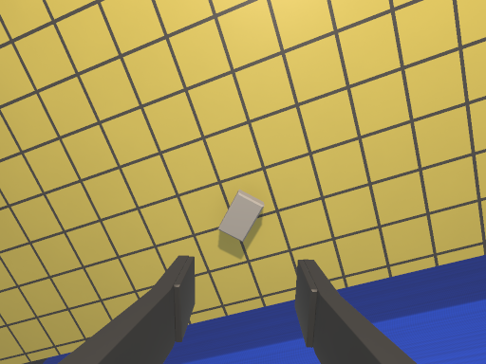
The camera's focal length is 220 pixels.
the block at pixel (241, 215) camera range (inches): 8
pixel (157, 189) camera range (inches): 8
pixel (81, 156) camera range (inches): 8
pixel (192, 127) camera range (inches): 8
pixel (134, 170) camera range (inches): 8
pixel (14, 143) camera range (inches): 8
